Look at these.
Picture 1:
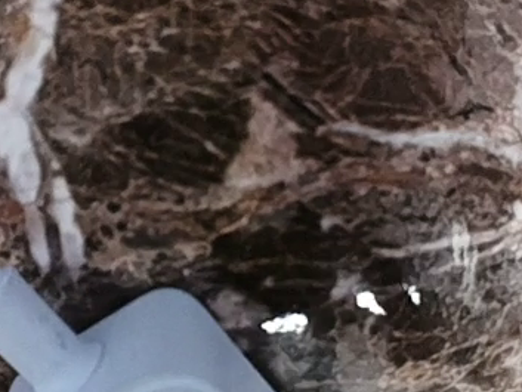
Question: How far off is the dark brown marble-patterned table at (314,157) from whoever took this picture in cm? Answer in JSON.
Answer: {"answer_cm": 8.1}

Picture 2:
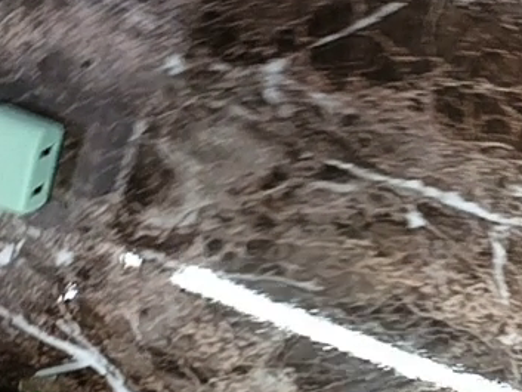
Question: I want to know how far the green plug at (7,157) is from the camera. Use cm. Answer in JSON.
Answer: {"answer_cm": 19.8}

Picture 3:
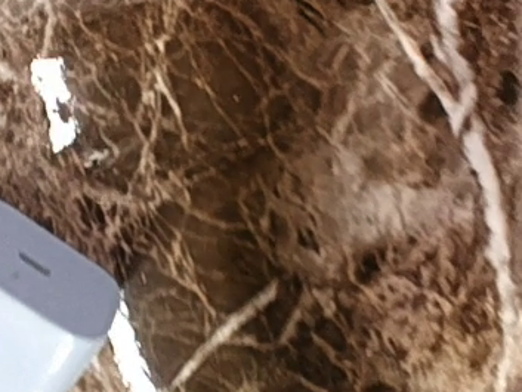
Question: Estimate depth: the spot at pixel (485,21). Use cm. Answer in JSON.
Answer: {"answer_cm": 9.9}

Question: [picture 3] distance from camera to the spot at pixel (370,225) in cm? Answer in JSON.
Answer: {"answer_cm": 11.4}

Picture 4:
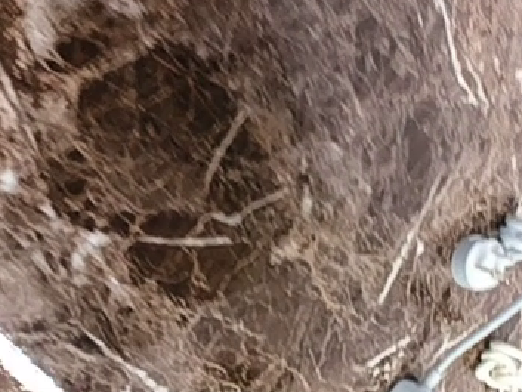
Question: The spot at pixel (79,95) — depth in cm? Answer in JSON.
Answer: {"answer_cm": 16.7}

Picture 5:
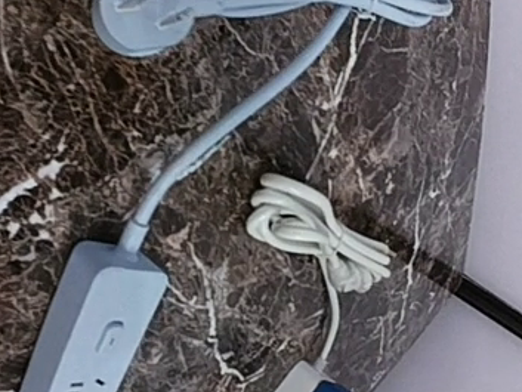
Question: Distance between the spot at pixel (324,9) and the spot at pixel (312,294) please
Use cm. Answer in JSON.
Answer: {"answer_cm": 24.1}

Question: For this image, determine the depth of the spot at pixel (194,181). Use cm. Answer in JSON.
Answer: {"answer_cm": 26.0}

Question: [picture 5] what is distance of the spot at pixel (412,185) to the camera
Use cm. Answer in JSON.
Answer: {"answer_cm": 46.1}

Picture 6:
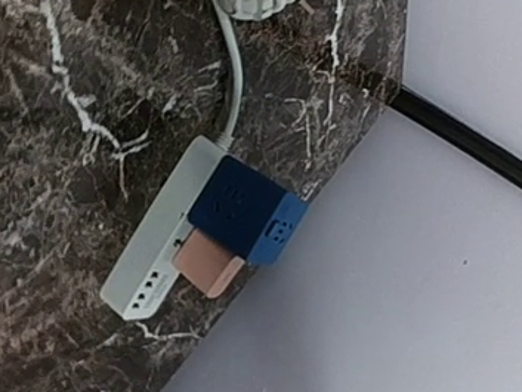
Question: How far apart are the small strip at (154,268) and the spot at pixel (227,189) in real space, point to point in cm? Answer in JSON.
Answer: {"answer_cm": 8.8}

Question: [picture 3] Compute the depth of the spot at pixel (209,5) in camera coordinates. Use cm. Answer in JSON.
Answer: {"answer_cm": 9.7}

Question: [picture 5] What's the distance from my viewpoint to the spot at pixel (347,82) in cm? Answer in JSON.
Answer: {"answer_cm": 31.2}

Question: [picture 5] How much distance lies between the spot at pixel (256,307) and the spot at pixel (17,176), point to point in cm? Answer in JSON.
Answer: {"answer_cm": 21.8}

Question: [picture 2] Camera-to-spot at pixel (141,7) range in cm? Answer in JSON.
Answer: {"answer_cm": 21.0}

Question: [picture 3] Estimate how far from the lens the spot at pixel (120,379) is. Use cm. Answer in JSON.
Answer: {"answer_cm": 12.7}

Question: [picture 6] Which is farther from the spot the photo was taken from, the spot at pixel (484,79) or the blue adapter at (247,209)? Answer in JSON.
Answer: {"answer": "spot at pixel (484,79)"}

